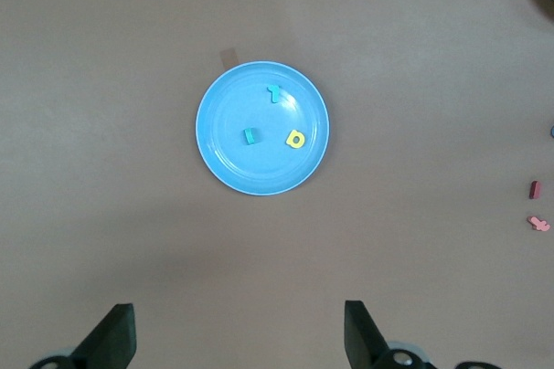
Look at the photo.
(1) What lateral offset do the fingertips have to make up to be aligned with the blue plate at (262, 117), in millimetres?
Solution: 7 right
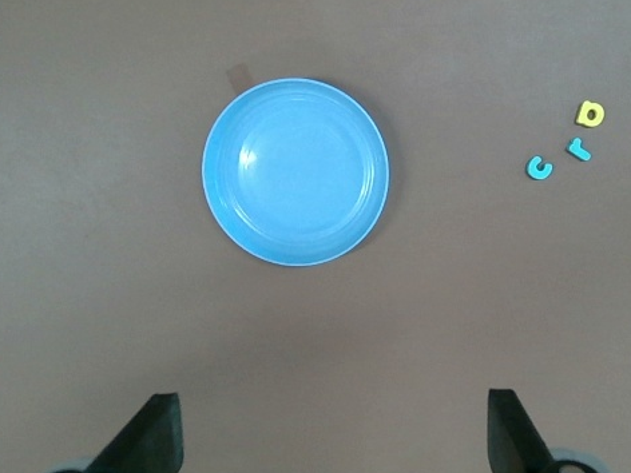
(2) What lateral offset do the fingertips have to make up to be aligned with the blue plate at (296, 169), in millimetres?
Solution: 71 left
